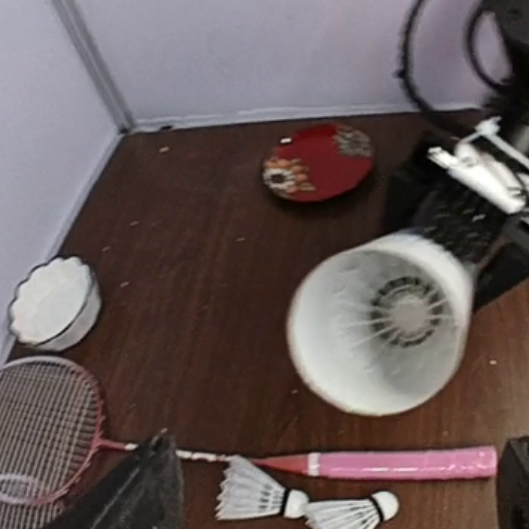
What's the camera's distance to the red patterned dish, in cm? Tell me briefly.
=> Around 71.7 cm.
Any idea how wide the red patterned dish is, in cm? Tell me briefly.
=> About 15.8 cm.
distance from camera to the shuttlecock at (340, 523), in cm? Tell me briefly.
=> Somewhere near 35.6 cm.
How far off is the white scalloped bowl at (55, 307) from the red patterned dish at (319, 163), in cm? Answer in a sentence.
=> That's roughly 42.9 cm.
